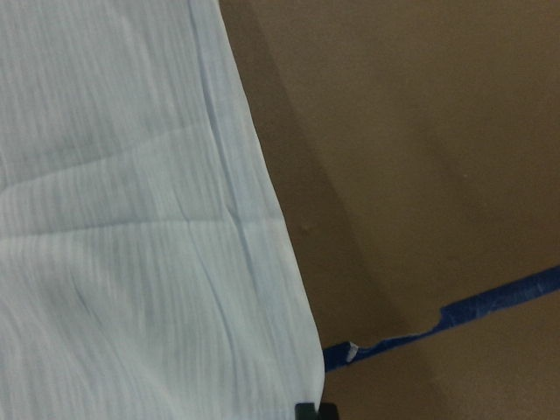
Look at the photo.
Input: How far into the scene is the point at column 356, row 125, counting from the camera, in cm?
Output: The camera is 18.8 centimetres from the point at column 356, row 125.
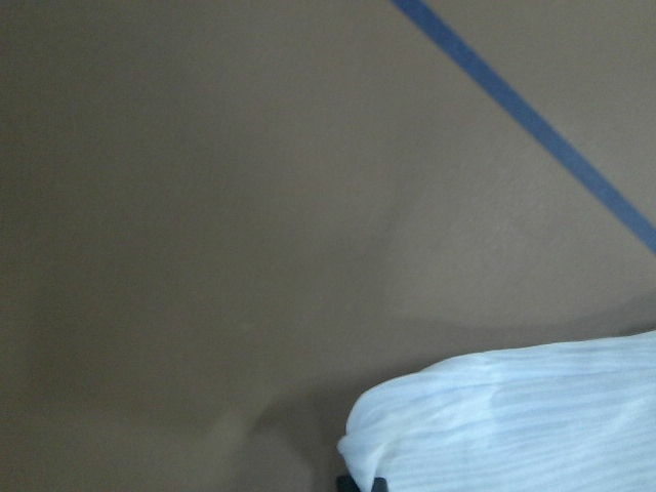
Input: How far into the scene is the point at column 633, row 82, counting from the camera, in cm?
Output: The camera is 22.6 centimetres from the point at column 633, row 82.
